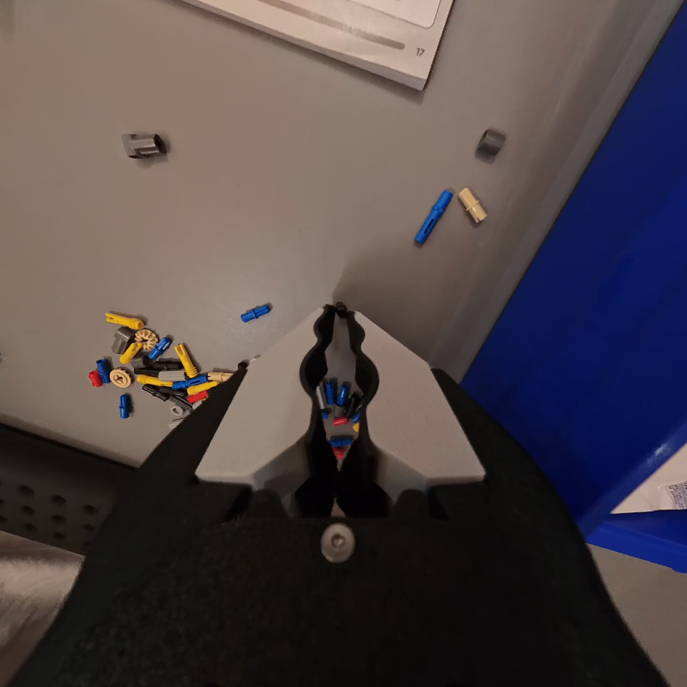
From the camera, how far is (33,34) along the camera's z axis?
0.118 metres

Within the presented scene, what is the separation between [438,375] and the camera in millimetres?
92

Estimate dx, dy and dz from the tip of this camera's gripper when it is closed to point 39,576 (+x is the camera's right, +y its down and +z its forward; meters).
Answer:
(-0.274, 0.226, 0.108)

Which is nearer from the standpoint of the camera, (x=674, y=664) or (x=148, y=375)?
(x=148, y=375)

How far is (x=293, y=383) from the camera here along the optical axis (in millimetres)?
90

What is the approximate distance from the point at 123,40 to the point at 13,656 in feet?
1.395

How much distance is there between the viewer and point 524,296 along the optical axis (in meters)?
0.137

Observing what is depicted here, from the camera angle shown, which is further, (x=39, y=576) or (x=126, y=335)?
(x=39, y=576)

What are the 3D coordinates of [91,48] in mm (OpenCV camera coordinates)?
(-104, -122, 119)

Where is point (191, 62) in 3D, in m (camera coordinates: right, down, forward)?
(-0.062, -0.116, 0.119)

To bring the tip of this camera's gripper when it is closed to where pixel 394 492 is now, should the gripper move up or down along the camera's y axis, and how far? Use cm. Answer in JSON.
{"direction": "down", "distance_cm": 5.2}

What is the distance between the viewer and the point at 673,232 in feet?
0.247

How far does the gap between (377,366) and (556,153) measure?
0.123 metres

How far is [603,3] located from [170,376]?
0.835 feet

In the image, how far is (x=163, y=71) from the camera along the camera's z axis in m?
0.120

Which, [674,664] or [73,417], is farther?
[674,664]

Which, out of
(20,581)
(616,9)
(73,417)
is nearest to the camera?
(616,9)

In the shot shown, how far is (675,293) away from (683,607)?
14.07 inches

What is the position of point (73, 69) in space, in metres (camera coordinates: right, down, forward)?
(-0.114, -0.116, 0.122)

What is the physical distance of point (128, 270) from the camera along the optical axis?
0.155 meters

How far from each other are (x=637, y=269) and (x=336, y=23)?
0.134 metres

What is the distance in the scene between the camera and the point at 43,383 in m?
0.189

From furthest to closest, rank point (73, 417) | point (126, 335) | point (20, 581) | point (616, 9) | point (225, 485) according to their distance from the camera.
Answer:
point (20, 581), point (73, 417), point (126, 335), point (616, 9), point (225, 485)

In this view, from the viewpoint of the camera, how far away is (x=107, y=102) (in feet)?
0.413

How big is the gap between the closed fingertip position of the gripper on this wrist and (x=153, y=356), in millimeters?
114

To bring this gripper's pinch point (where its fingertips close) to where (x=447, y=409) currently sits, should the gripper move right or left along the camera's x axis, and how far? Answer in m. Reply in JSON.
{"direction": "right", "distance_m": 0.030}

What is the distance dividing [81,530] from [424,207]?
12.58 inches
